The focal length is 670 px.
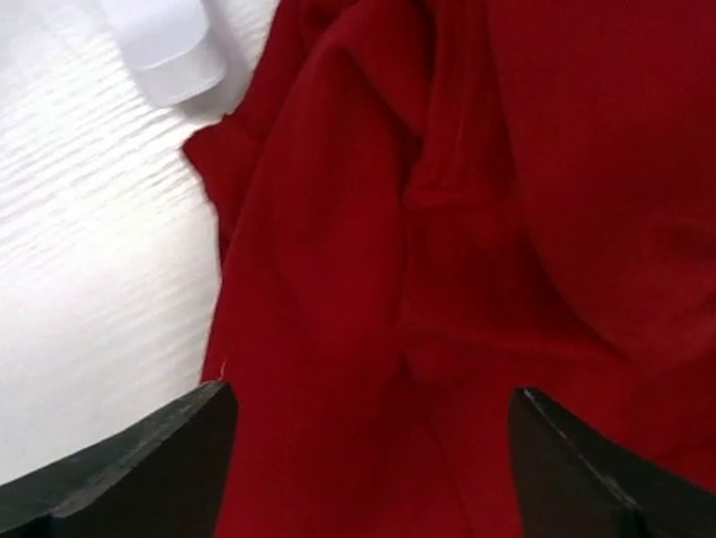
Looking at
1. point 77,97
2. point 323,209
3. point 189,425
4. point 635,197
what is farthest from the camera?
point 77,97

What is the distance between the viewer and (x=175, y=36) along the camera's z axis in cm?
20.5

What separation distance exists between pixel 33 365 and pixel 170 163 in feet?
0.289

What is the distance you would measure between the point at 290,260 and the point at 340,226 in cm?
1.8

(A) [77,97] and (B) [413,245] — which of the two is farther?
(A) [77,97]

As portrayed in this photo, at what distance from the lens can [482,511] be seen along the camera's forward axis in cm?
21.9

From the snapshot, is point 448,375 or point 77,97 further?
point 77,97

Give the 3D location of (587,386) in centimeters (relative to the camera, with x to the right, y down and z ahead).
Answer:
(7.7, 3.9, 21.6)

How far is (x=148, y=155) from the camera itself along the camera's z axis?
231 mm

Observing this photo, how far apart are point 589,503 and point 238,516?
0.150 m

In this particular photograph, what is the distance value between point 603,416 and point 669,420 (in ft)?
0.080

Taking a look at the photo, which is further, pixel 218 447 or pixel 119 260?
pixel 119 260

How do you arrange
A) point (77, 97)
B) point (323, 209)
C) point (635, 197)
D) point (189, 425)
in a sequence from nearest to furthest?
point (189, 425), point (635, 197), point (323, 209), point (77, 97)

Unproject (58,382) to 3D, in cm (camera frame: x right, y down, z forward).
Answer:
(-10.8, 4.1, 24.0)

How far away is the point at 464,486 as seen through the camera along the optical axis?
0.221 meters

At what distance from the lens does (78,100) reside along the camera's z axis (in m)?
0.229

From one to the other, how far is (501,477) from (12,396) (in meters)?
0.177

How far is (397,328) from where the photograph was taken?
7.94 inches

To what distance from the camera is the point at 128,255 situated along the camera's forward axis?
0.770 feet

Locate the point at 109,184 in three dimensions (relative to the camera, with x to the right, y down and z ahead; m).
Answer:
(-0.084, -0.028, 0.232)

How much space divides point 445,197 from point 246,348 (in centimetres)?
7.7

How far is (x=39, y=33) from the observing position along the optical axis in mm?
226

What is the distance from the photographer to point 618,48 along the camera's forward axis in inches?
6.50
